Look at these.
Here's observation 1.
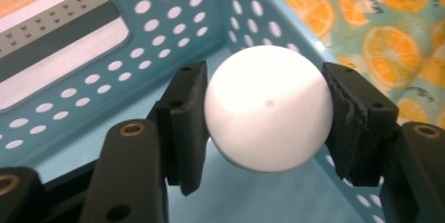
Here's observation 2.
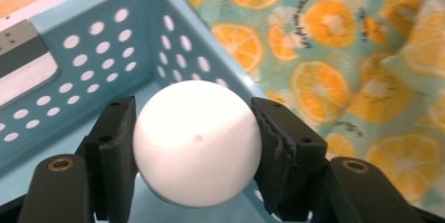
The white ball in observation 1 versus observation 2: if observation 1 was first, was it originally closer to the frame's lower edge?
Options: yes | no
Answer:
no
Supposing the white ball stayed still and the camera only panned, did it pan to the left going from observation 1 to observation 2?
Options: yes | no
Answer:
no
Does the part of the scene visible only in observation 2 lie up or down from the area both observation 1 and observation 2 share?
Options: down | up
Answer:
up
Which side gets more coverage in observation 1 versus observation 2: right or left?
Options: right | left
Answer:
left
